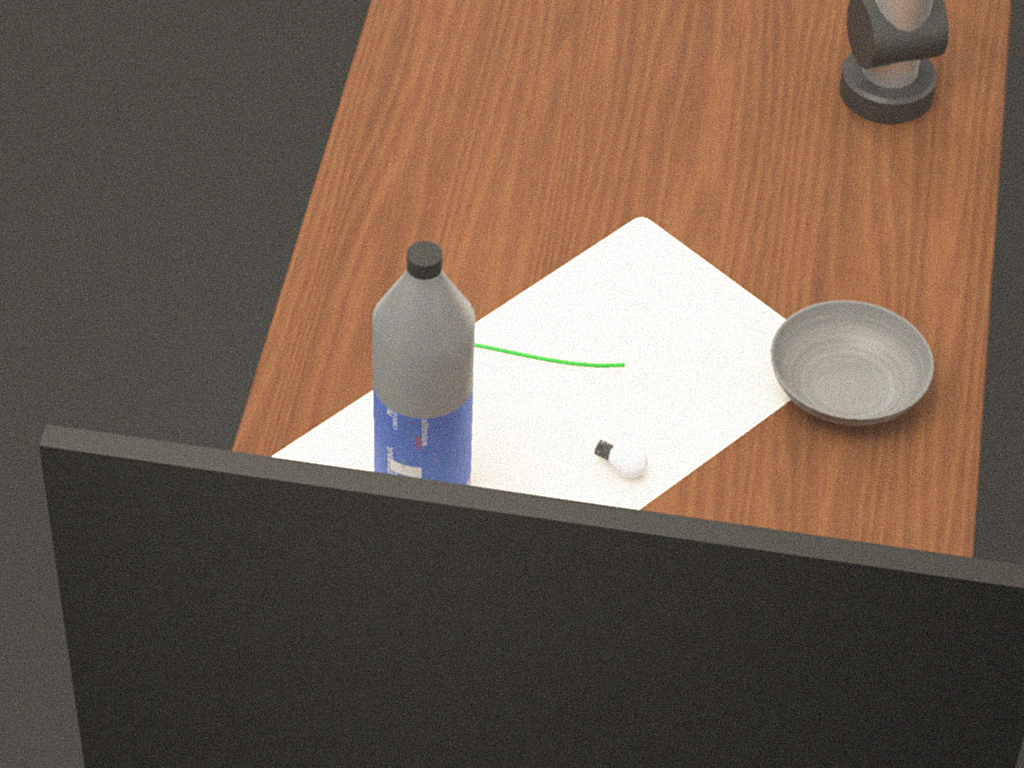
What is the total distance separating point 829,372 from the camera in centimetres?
270.1

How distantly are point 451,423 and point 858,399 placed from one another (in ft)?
1.440

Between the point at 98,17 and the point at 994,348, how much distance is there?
1339 millimetres

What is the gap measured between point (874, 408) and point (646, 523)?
2.589 feet

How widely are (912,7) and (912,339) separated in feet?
1.211

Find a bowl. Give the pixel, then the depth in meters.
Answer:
(851, 362), 2.711 meters

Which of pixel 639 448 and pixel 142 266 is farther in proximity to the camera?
pixel 142 266

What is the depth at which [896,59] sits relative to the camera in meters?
2.895

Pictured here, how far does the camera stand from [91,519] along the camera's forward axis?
2.008 m

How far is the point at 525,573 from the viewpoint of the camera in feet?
6.471

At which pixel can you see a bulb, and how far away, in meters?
(623, 457), 2.590 meters

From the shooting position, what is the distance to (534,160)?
114.04 inches

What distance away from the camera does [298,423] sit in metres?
2.643

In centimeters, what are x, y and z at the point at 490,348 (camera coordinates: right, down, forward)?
(-2.1, -3.4, 271.0)

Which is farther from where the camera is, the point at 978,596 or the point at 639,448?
the point at 639,448

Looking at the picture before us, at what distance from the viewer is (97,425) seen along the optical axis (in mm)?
3463

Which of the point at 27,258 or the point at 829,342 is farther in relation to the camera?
the point at 27,258

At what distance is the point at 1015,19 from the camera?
13.248 ft

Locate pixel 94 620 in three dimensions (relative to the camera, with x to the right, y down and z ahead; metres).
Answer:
(-0.308, 0.175, 2.095)
